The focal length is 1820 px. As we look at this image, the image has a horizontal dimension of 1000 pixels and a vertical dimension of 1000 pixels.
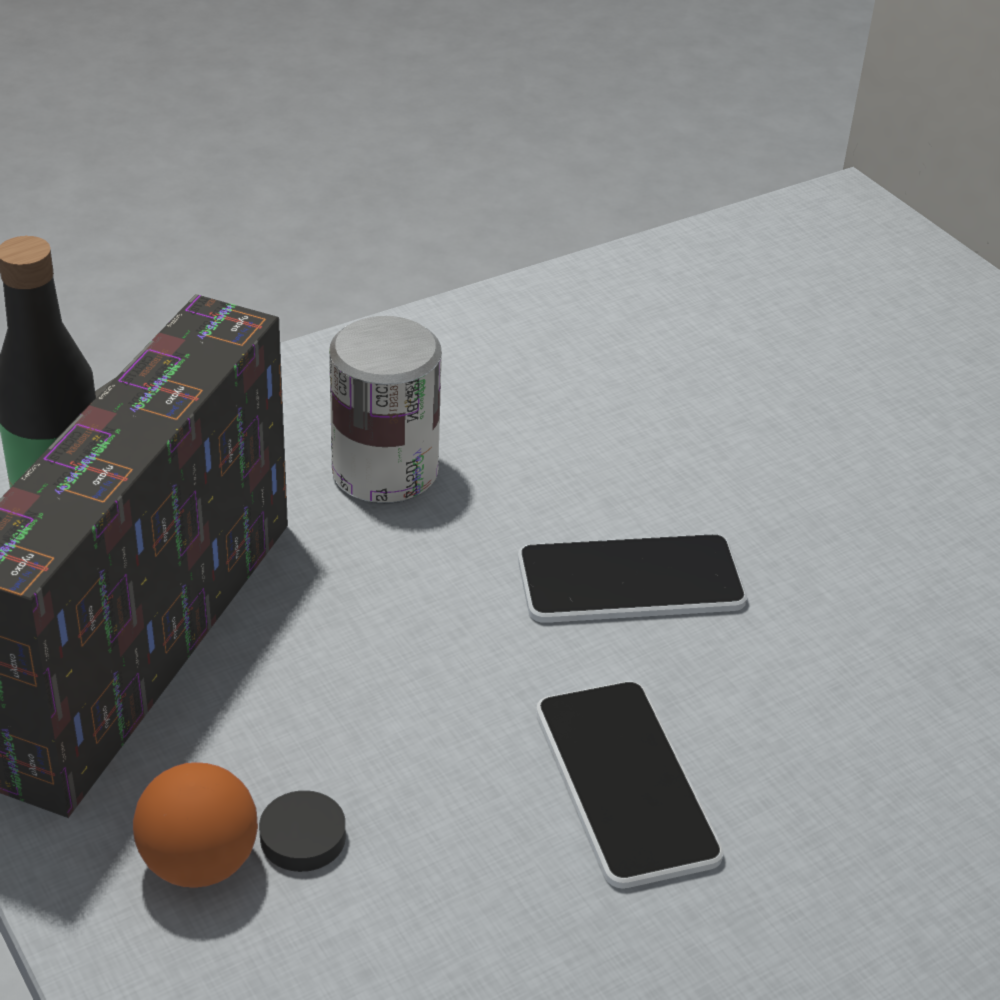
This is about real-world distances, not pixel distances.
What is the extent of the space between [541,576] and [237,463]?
0.699 feet

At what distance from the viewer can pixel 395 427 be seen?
47.01 inches

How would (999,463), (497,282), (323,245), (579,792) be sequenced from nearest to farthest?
1. (579,792)
2. (999,463)
3. (497,282)
4. (323,245)

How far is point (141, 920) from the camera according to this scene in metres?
0.97

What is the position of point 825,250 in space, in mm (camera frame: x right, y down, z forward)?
(271, -207, 1510)

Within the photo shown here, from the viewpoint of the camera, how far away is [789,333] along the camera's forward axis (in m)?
1.42

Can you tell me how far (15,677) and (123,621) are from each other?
0.08 meters

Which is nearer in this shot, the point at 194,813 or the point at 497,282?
the point at 194,813

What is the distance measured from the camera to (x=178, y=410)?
1.03 meters

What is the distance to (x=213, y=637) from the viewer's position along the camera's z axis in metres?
1.14

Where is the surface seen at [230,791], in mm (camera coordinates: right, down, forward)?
(-144, 155, 967)

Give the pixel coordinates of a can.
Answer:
(385,408)

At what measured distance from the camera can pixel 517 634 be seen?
115.1 cm

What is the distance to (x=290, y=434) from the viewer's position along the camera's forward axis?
1294mm

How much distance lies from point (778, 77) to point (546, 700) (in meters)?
2.46

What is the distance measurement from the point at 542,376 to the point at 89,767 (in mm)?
488

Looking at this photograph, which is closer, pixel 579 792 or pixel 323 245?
pixel 579 792

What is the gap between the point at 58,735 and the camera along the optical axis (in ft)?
3.23

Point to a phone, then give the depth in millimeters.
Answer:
[630, 578], 1183 millimeters
